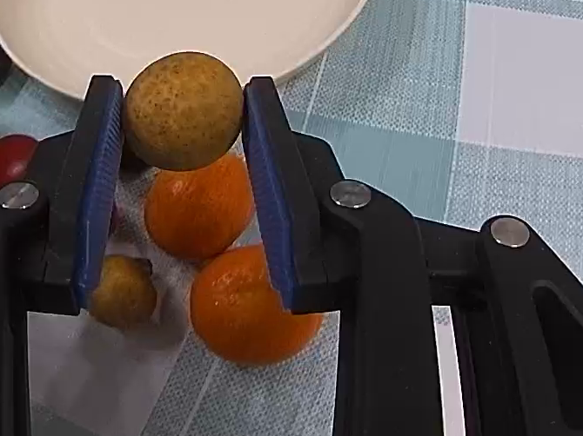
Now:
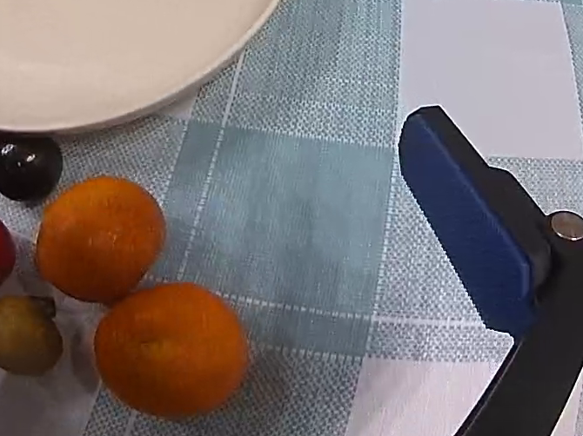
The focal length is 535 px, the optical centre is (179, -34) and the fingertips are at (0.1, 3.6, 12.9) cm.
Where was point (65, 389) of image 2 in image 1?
[151, 341]
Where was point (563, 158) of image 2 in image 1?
out of view
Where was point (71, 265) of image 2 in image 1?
[179, 222]
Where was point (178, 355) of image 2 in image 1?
[264, 306]
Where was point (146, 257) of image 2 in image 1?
[242, 219]
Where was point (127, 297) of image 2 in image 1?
[221, 254]
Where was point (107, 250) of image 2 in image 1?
[212, 209]
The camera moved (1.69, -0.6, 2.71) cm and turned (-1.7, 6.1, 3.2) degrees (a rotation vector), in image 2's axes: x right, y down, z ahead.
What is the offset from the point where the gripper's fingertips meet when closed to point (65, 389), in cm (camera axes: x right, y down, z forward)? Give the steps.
Same point in image 1: (151, 341)
Lens distortion: too large to triangulate
Depth by eye ≈ 12.3 cm
Right of the camera ≈ -3.5 cm
Down from the camera ≈ 13.0 cm
From the fingertips = (right, down, depth) - fingertips = (-3.5, 13.0, 12.3) - (0.1, 3.6, 12.9) = (-3.6, 9.4, -0.6) cm
Between the fingers? no
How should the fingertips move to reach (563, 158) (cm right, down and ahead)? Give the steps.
Same point in image 1: out of view, so can't triangulate
Depth by eye ≈ 14.5 cm
Right of the camera ≈ 13.6 cm
Down from the camera ≈ 6.9 cm
From the fingertips = (right, down, depth) - fingertips = (13.6, 6.9, 14.5) - (0.1, 3.6, 12.9) = (13.5, 3.3, 1.6) cm
Between the fingers? no
